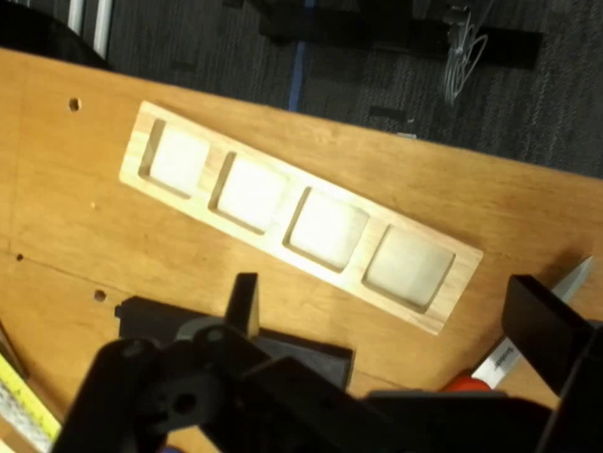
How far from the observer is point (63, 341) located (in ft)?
1.13

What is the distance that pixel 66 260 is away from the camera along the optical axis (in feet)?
1.09

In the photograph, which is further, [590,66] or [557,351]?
[590,66]

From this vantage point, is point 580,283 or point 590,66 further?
point 590,66

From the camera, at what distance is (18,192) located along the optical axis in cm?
33.3

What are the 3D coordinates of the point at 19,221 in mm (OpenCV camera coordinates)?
(-207, -3, 337)

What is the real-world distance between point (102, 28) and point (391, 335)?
1.38 metres

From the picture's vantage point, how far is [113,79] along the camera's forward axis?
30.1 cm

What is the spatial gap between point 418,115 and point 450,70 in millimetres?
409

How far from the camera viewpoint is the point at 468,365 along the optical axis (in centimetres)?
26.9

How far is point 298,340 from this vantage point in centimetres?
29.1

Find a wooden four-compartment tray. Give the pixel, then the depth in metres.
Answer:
[355,276], 0.271 metres

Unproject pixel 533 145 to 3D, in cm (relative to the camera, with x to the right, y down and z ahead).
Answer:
(55.9, -19.4, 111.7)

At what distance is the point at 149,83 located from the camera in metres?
0.29

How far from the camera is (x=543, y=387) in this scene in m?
0.26

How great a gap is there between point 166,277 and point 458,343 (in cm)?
19.1

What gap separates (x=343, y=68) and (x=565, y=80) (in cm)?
52.1

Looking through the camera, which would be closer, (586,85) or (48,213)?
(48,213)
